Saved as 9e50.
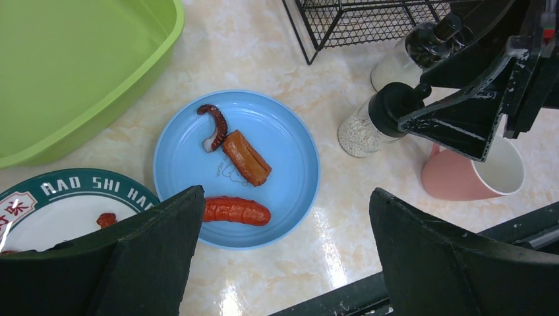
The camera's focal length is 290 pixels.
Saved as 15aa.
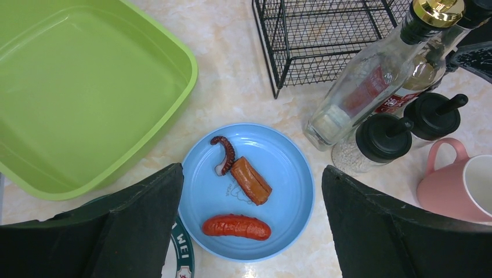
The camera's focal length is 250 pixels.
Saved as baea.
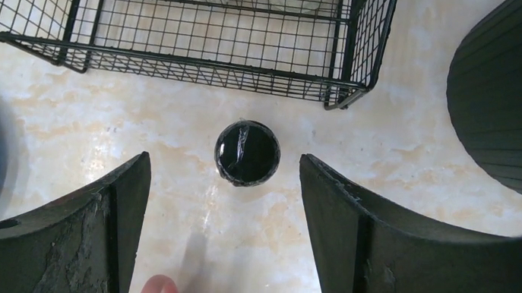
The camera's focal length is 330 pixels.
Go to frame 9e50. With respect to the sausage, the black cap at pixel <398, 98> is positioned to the right in the frame.
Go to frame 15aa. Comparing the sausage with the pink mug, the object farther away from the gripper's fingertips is the pink mug.
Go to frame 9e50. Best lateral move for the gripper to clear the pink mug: left.
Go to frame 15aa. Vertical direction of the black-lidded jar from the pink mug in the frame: up
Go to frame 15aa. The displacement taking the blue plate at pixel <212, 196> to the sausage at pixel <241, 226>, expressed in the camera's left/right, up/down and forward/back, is 44 mm right, 32 mm down and 34 mm back.
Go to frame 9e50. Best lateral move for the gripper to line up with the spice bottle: right.
